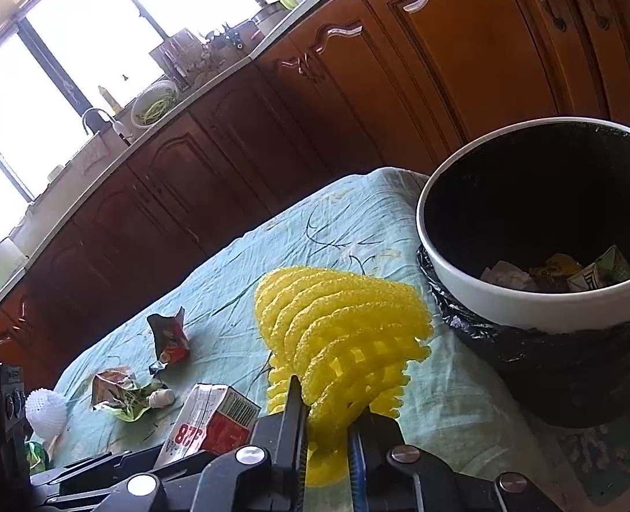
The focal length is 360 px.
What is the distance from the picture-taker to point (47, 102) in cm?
163.6

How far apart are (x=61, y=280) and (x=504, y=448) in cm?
177.6

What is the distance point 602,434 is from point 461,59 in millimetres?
660

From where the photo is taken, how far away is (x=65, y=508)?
0.344ft

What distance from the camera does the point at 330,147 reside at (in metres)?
1.505

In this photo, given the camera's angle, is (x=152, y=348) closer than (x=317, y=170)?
Yes

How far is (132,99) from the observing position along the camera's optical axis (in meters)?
1.733

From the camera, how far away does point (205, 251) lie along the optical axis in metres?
1.608

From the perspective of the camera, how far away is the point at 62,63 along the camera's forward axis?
158.7 cm

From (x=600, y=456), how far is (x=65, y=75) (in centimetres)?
268.2

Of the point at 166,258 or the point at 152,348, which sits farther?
the point at 166,258

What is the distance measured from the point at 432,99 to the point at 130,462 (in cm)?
85.5

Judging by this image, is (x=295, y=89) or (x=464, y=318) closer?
(x=464, y=318)

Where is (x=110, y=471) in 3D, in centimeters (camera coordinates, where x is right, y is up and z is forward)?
(-14.3, -14.3, 18.2)

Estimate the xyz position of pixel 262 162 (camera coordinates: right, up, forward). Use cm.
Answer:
(-23.8, 43.3, 158.5)

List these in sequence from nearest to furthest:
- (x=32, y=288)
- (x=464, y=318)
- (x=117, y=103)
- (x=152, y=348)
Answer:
(x=464, y=318) < (x=152, y=348) < (x=32, y=288) < (x=117, y=103)

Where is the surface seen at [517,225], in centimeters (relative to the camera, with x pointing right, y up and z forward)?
(18.8, 3.3, 29.5)

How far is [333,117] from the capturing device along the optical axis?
1.253m

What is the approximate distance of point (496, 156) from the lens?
0.275 m

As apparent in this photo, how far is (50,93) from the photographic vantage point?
1.628 meters

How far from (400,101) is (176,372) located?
32.79 inches

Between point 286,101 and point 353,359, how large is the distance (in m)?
1.576

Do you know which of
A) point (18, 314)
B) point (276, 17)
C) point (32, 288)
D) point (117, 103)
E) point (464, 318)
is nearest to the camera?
point (464, 318)
